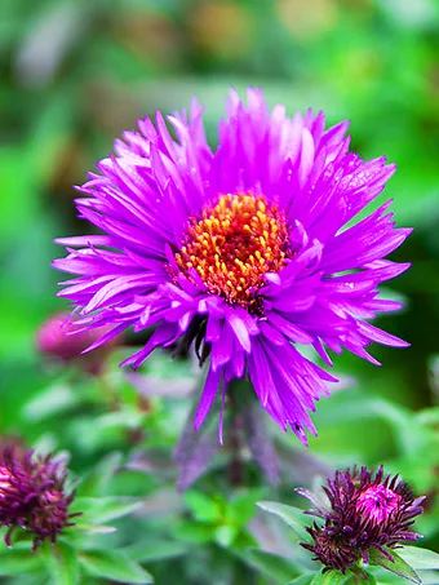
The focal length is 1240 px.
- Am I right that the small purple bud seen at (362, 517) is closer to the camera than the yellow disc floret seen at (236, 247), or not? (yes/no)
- Yes.
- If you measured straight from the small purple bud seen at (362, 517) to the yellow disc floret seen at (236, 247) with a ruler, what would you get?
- 4.0 cm.
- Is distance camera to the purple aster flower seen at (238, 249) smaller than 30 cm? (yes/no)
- Yes.
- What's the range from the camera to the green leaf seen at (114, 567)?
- 15.4 cm.
